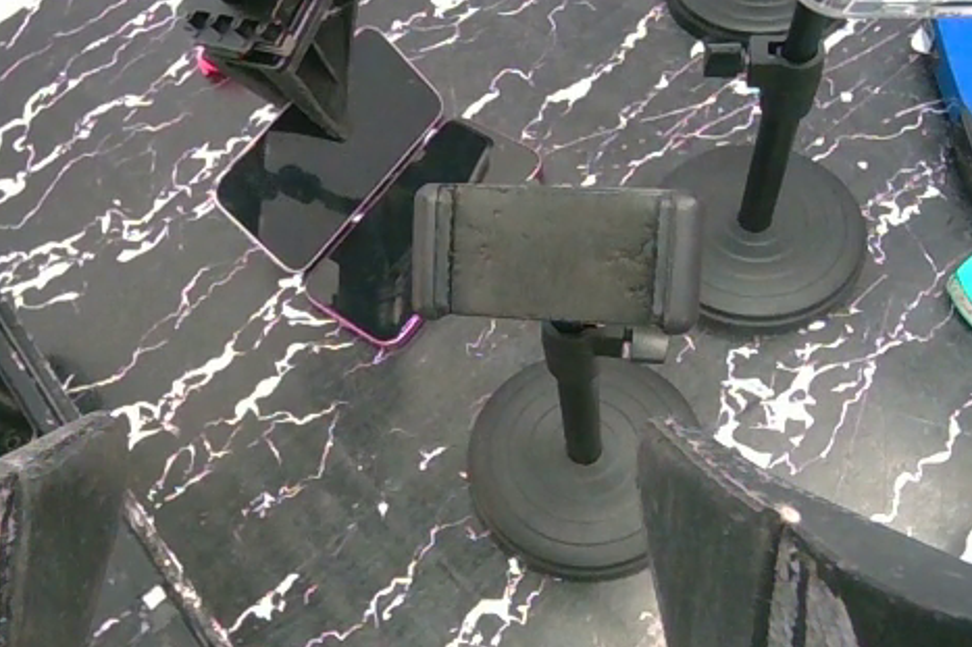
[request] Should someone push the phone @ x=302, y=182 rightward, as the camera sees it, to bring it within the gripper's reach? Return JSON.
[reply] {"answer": "yes"}
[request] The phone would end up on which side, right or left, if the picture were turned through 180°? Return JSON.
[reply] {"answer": "right"}
